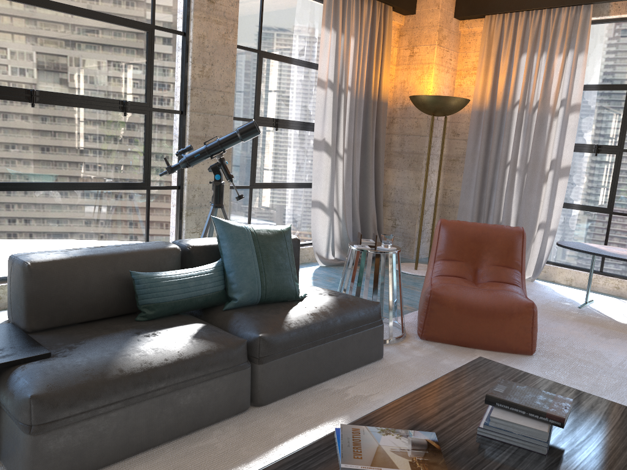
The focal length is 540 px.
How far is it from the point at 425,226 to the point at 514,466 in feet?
16.2

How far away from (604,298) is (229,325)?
414 cm

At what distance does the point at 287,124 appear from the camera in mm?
5395

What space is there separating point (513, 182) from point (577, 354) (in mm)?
2584

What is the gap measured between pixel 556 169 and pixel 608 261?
107cm

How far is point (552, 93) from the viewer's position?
554 centimetres

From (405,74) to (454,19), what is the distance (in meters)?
0.81

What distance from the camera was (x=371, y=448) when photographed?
169cm

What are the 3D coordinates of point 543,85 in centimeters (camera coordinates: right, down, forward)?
(235, -153, 556)

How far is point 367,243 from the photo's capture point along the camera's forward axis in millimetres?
3661

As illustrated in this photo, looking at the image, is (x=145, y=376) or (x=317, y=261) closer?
(x=145, y=376)

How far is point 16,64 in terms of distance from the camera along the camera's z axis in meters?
3.56

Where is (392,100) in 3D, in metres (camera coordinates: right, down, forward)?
(0.95, -1.60, 6.47)

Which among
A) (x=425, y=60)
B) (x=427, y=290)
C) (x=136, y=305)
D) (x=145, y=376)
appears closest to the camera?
(x=145, y=376)

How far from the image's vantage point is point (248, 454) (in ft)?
7.20

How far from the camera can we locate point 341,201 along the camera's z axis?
567 centimetres

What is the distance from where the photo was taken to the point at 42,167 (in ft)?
12.4

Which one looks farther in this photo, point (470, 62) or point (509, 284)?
point (470, 62)

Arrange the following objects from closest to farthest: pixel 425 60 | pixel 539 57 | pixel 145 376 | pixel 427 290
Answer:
pixel 145 376
pixel 427 290
pixel 539 57
pixel 425 60

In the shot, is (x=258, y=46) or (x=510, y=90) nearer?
(x=258, y=46)

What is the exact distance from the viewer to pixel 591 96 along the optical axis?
5531 millimetres

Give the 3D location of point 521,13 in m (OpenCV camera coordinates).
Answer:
(2.20, -2.34, 5.74)

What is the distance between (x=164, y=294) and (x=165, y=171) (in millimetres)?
1715
